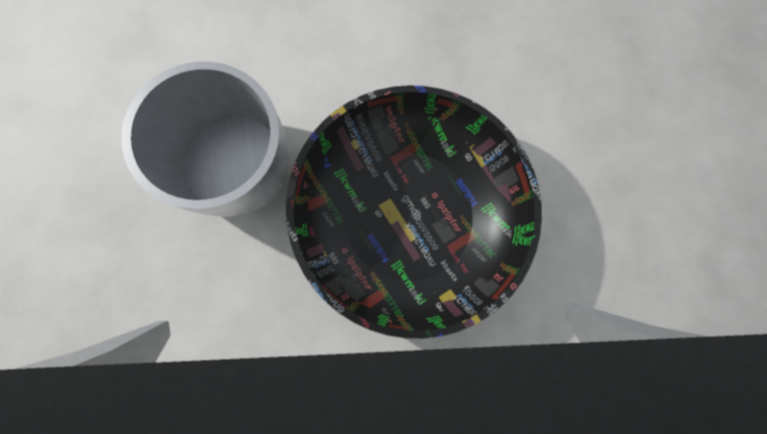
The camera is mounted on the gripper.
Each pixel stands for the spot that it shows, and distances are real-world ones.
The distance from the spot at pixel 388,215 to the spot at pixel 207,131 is 10.7 cm.
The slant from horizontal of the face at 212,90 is 87°.
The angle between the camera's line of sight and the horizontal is 81°.
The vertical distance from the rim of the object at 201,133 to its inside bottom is 4.3 cm.
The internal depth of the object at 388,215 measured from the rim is 2.9 cm.
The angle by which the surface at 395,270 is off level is 0°.
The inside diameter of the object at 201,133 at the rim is 5.8 cm.
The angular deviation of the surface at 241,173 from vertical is 90°.
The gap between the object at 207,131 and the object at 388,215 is 0.5 cm.
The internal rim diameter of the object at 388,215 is 11.5 cm.
